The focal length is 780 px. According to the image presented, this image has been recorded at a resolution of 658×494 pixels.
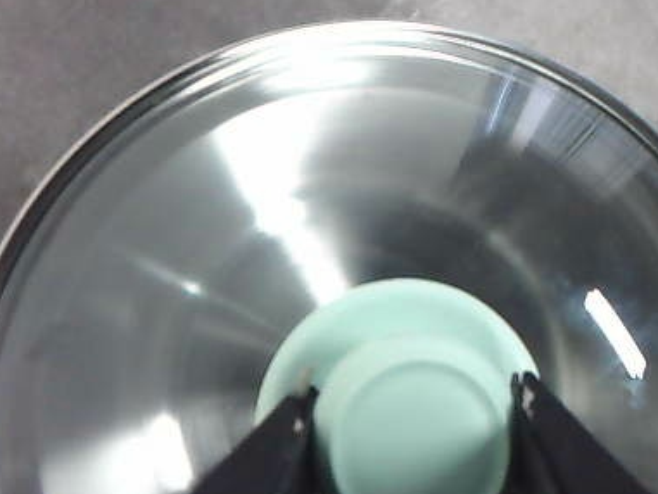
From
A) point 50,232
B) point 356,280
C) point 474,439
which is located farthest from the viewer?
point 356,280

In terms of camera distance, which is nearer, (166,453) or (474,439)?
(474,439)

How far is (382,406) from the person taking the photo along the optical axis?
10.7 centimetres

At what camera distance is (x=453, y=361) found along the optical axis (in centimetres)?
10.8

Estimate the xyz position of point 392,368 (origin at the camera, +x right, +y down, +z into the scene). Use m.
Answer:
(0.009, 0.017, 0.108)

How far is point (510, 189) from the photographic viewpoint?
6.62 inches

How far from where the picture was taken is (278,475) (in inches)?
3.77

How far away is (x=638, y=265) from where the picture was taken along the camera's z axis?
160mm

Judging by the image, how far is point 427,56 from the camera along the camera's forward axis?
159 millimetres

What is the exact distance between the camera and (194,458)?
0.166 metres

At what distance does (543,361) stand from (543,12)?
0.641 feet

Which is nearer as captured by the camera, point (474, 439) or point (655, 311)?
point (474, 439)

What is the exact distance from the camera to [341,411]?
0.107 metres

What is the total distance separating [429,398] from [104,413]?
78 mm

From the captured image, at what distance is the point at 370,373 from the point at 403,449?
0.011m

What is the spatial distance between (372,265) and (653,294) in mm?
60

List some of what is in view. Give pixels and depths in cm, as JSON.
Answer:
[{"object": "lid", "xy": [368, 320], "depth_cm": 11.8}]

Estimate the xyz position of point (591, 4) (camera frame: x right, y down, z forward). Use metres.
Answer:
(0.108, -0.100, 0.312)
